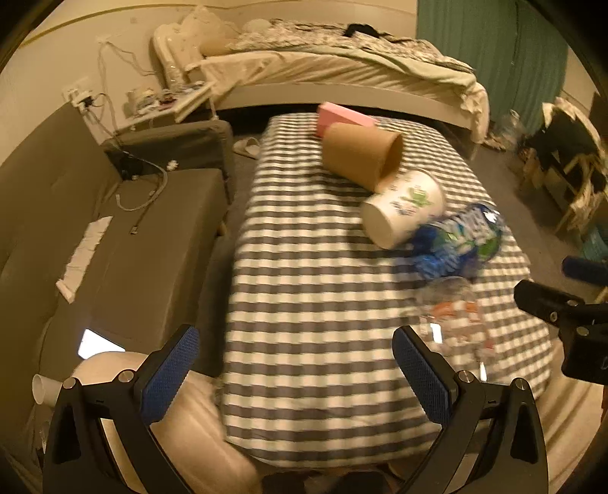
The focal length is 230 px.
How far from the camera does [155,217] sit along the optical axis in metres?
0.580

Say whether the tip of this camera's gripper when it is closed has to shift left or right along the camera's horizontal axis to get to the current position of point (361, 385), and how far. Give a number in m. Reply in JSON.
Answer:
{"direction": "right", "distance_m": 0.054}

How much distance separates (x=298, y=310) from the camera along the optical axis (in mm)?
206

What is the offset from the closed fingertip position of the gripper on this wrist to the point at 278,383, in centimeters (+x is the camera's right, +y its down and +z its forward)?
(-1.3, 6.5, 3.9)

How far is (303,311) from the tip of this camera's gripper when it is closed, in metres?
0.076

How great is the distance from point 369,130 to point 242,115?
155.1 centimetres

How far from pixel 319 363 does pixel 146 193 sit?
75.7 centimetres

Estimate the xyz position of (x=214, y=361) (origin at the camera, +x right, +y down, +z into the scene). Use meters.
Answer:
(-0.249, 0.311, 0.643)

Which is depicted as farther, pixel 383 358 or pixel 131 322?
pixel 131 322

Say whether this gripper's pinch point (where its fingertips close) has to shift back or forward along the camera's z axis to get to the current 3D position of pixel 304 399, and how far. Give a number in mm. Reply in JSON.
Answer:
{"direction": "forward", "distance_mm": 32}

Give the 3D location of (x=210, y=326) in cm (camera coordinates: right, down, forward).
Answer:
(-27.7, 21.7, 70.7)

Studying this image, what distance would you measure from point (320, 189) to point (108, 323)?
1.772ft

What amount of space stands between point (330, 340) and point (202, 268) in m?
0.520

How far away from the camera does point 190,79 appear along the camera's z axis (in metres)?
1.015

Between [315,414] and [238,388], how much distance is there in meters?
0.066

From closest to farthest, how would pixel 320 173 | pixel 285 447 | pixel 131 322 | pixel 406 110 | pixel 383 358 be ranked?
pixel 285 447 → pixel 383 358 → pixel 320 173 → pixel 131 322 → pixel 406 110

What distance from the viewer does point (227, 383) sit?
17.0 centimetres

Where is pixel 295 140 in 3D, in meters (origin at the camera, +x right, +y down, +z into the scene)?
(-0.001, -0.209, 0.369)

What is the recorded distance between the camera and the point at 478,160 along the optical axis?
1282 millimetres

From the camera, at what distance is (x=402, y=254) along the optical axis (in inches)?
9.26

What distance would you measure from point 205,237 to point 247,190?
511 millimetres

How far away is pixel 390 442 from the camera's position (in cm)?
13.5

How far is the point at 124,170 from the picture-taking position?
2.279 ft

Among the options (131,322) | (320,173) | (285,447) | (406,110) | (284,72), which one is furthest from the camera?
(406,110)

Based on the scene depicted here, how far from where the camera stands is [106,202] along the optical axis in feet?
2.127

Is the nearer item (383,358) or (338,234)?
(383,358)

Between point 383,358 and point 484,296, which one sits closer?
point 383,358
